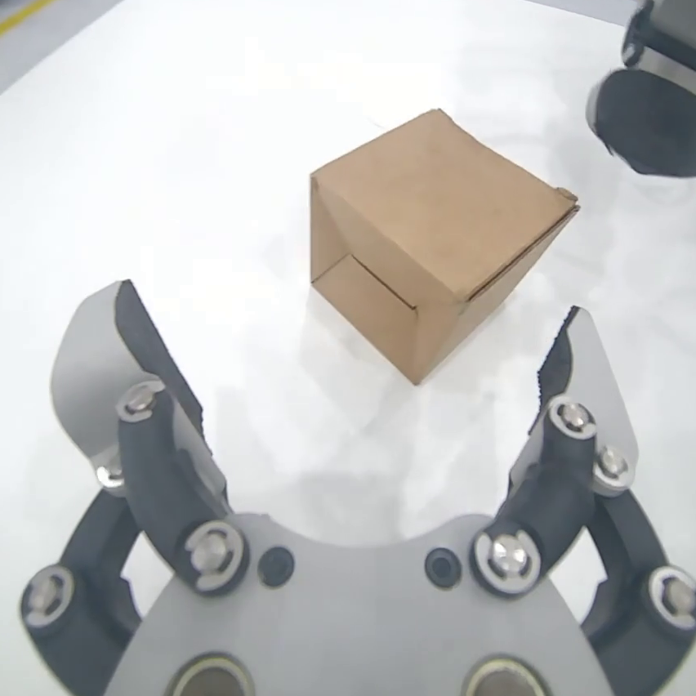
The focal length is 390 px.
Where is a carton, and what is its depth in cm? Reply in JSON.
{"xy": [438, 231], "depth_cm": 15.0}
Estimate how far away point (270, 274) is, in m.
0.22
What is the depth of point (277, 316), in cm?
21.0
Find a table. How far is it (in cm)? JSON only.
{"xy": [109, 140], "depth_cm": 27.1}
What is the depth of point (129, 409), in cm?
7.5
